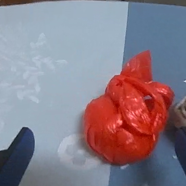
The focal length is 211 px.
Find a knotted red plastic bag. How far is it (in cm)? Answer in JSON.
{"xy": [125, 122], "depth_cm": 12.7}
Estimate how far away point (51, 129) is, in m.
0.166
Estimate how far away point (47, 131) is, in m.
0.165
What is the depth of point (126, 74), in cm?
15.7
